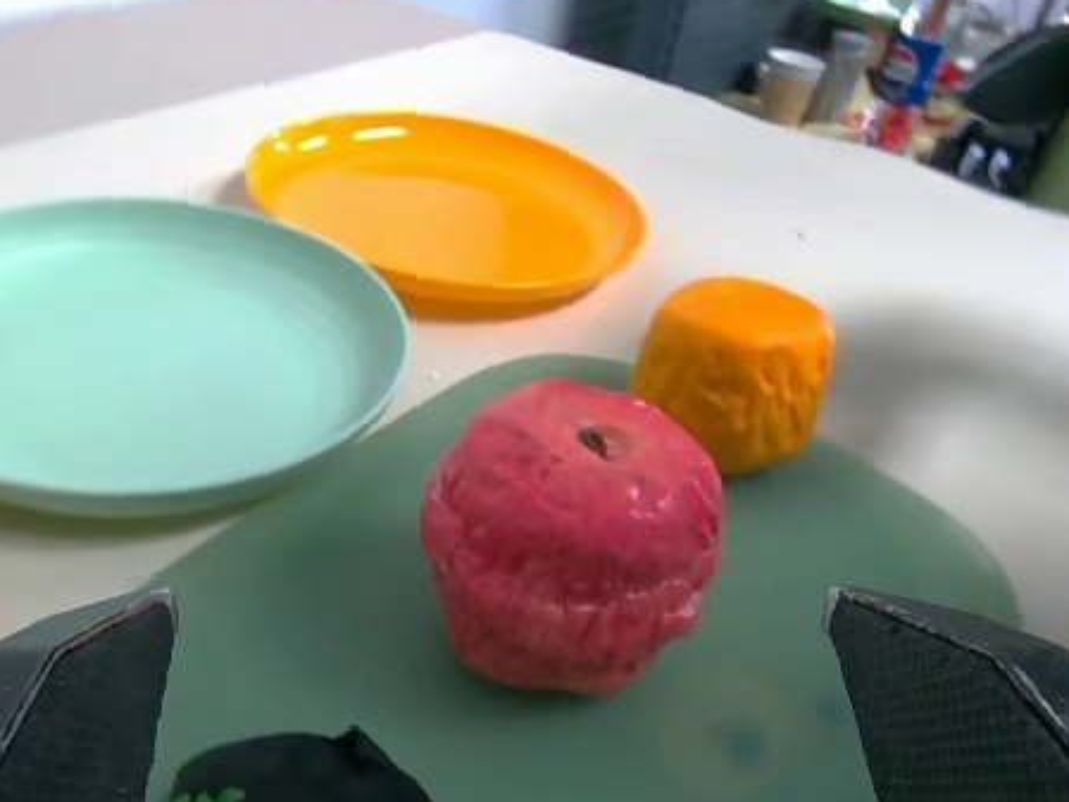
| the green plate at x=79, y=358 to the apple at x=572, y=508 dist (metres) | 0.212 |
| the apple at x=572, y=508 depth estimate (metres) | 0.209 |
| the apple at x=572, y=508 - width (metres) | 0.072 |
